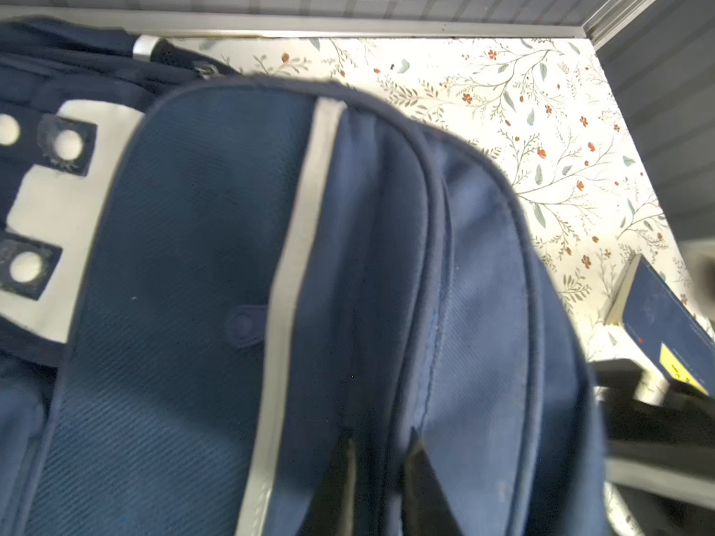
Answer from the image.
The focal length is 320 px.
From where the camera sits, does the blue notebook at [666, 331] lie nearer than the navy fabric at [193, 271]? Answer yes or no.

No

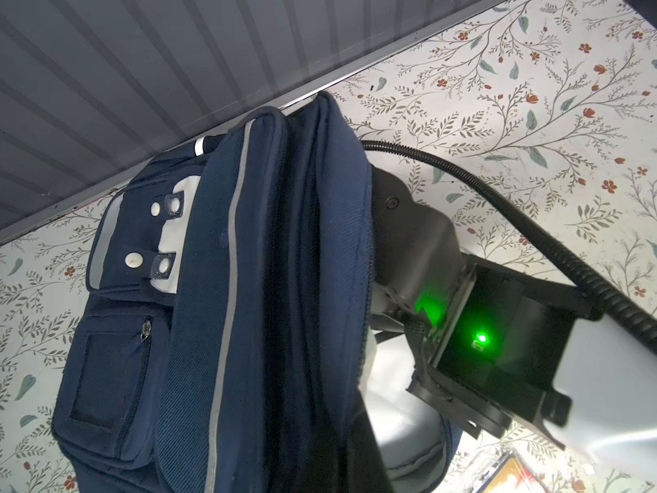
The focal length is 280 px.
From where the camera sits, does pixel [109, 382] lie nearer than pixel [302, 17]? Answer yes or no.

Yes

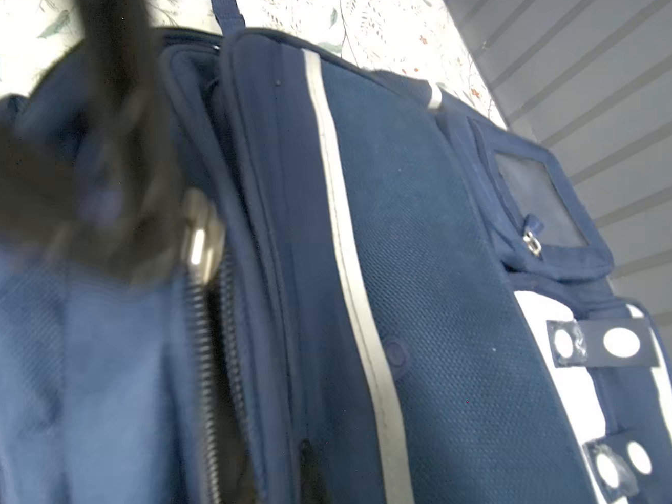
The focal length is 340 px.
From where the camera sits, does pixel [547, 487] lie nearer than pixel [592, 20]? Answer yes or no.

Yes

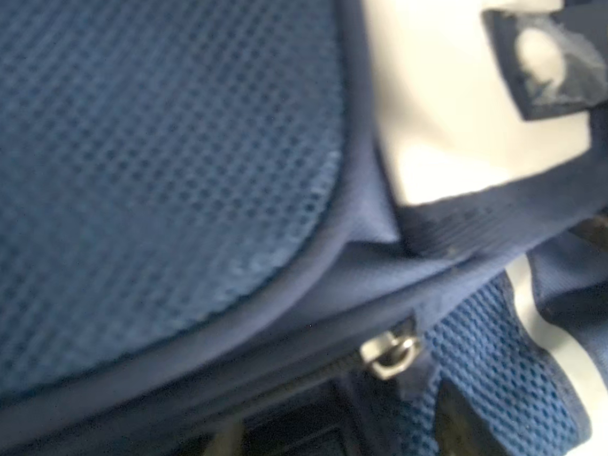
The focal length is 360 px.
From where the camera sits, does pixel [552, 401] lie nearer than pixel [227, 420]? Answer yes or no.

No

